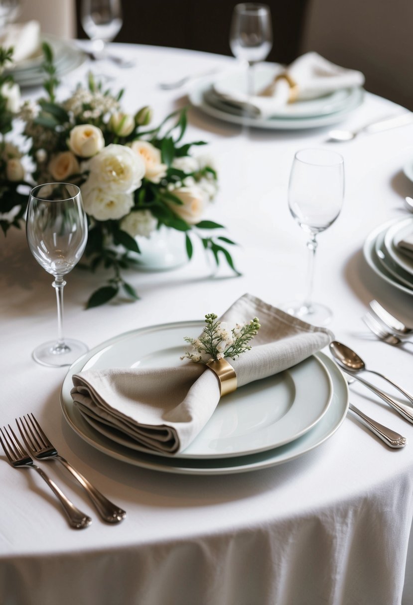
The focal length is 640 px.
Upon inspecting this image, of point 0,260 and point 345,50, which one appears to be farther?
point 345,50

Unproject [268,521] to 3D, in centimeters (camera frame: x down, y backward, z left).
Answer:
(22, -65, -6)

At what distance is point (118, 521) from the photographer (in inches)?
25.3

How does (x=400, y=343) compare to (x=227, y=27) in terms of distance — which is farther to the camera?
(x=227, y=27)

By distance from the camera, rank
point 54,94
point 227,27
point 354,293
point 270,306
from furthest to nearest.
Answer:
point 227,27 > point 54,94 > point 354,293 > point 270,306

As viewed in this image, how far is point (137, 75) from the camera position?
2078mm

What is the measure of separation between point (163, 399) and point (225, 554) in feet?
0.63

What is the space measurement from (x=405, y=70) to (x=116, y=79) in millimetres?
947

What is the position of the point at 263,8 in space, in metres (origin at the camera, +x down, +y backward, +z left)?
(-0.83, -1.82, -0.16)

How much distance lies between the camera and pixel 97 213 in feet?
3.40

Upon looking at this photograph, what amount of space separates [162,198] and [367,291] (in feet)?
1.28

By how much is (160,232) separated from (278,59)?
3195 mm

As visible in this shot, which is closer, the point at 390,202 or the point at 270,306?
the point at 270,306

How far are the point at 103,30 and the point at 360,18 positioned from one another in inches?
34.5

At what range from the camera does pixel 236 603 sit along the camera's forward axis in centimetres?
71

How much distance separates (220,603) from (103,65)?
1816mm

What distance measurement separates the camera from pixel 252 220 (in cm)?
135

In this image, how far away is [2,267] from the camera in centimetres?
116

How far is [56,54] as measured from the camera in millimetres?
2029

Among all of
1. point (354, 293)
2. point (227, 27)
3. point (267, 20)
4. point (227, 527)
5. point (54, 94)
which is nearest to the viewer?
point (227, 527)

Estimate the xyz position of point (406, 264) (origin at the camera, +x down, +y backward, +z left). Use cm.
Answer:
(-6, -109, -34)

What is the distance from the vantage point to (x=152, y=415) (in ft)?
2.39

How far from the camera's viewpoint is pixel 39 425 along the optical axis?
2.53 ft
